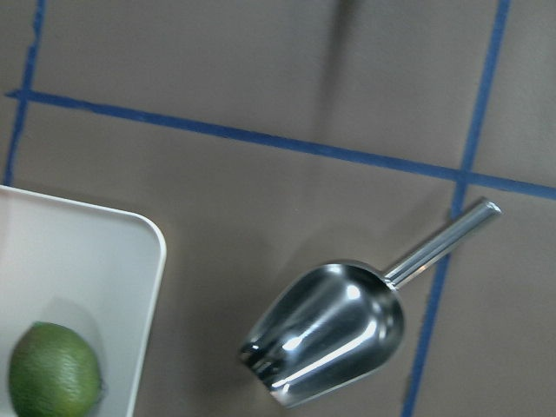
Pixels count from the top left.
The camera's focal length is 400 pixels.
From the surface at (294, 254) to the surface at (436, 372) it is 16.2 centimeters.
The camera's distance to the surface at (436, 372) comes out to 35.2 centimeters.
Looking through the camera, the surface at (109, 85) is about 36.3 centimeters away.
